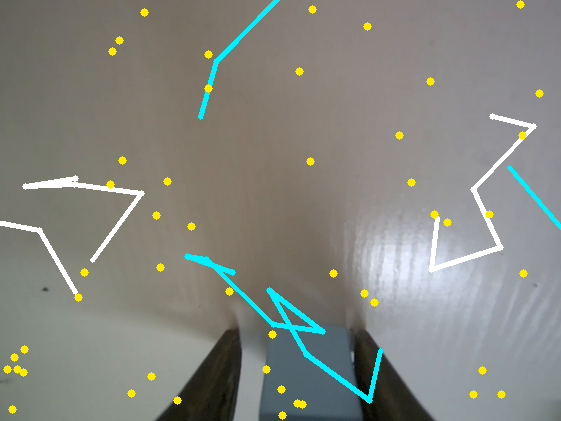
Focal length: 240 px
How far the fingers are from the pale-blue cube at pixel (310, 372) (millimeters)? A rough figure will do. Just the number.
20
